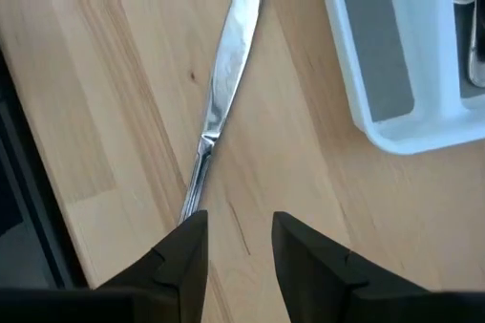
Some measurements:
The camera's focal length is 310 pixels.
remaining fingertip advance to the knife at [217, 114] = 109 mm
wrist-cam gripper alignment to the knife at [217, 114] = left 8 mm; up 19 mm
